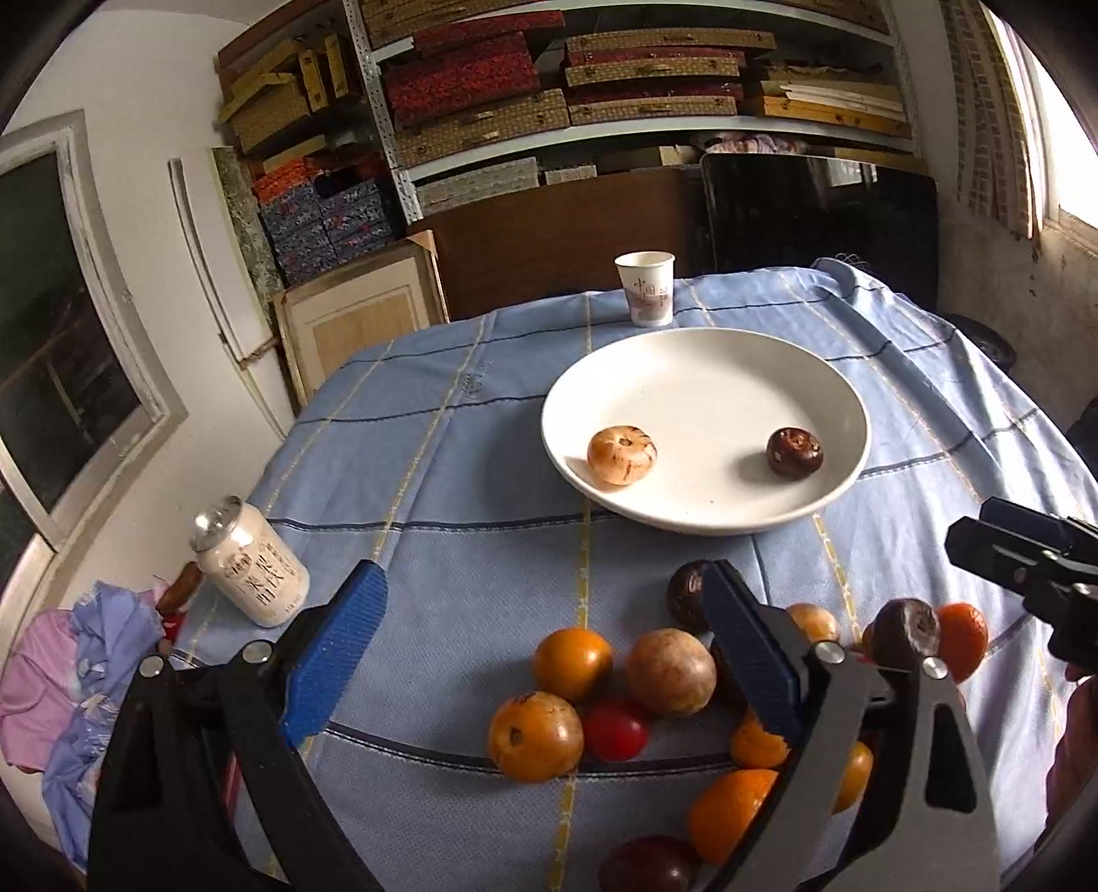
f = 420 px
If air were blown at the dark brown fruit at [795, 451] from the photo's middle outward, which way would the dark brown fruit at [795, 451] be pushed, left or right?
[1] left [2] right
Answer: [2] right
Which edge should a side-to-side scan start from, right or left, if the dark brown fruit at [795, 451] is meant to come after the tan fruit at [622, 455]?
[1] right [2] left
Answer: [2] left
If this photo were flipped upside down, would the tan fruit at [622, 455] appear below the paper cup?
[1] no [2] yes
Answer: [1] no
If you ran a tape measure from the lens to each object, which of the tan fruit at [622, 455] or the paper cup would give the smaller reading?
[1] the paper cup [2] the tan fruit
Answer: [2] the tan fruit
